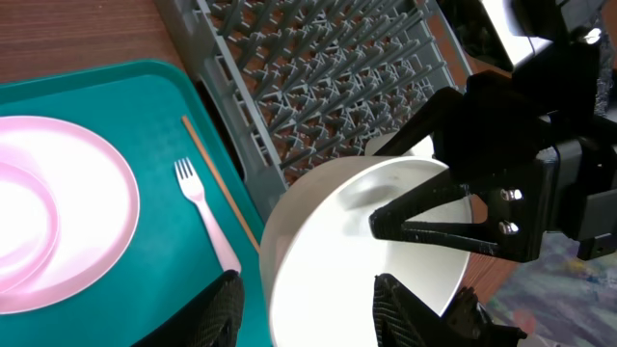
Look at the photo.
Relative to the gripper, how far over to the left or right is the fork seen at <191, 186>?
Answer: left by 14.6 cm
How far ahead along the tool axis is the teal tray seen at <127, 100> from the TCP?
Answer: 30.9 cm
How far forward along the approach axis does the chopstick seen at <185, 119> sit relative to the gripper's fingertips?
Answer: 32.6 cm
With 20 cm more along my pointing direction, would I still be short of the fork seen at <191, 186>? Return a boolean.
Answer: true
Compute the distance along the gripper's forward axis from the finger tips to the plate seen at <84, 172>.
Answer: 23.2 cm
teleop check: sideways distance from claw to the teal tray seen at <127, 100>?
Answer: left by 22.1 cm
